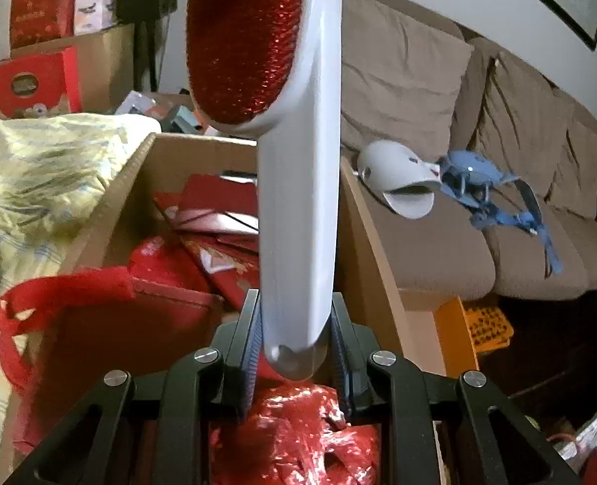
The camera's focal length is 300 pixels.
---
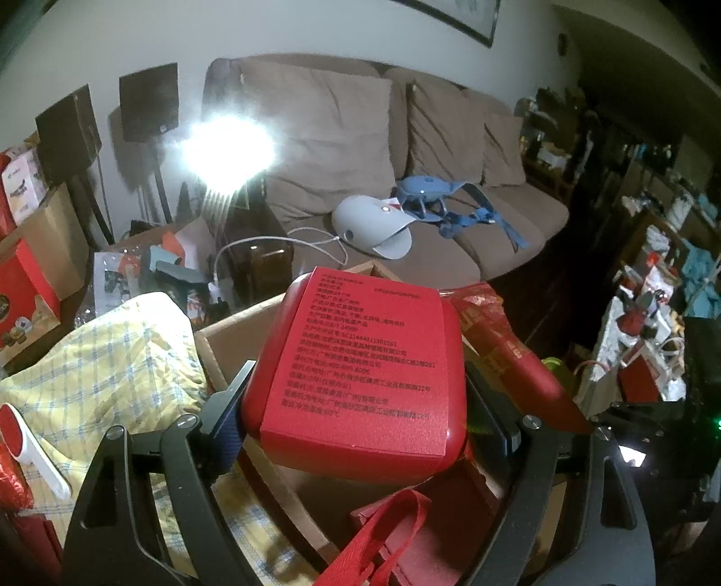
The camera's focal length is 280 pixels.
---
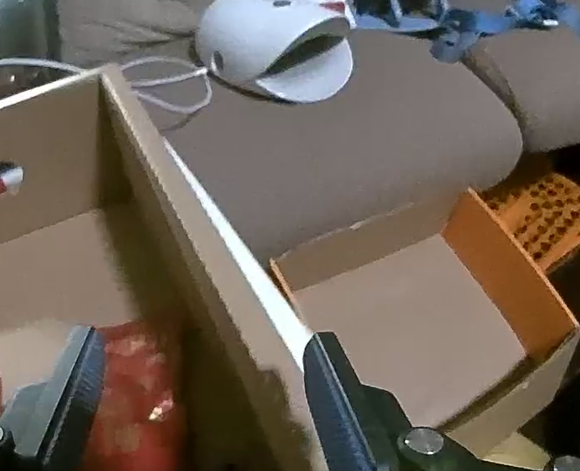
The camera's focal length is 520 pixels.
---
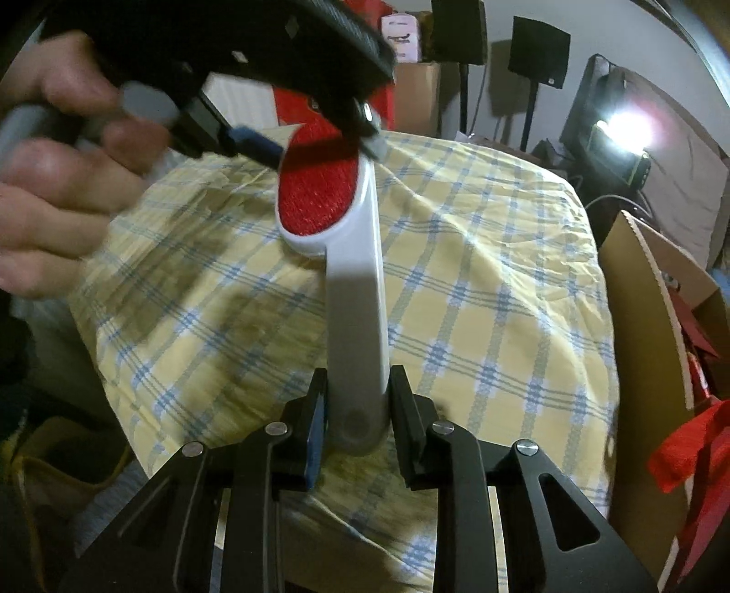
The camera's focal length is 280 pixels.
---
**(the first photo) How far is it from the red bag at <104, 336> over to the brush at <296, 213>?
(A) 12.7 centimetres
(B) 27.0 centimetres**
A

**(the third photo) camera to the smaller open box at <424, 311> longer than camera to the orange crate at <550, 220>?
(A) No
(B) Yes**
A

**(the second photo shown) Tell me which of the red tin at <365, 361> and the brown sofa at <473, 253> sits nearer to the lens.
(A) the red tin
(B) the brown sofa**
A

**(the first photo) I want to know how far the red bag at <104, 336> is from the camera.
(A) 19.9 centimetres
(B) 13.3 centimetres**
B

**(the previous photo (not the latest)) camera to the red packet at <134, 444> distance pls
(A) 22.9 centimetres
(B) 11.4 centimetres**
A

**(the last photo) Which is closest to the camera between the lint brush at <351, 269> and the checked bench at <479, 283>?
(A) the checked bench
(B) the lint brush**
B

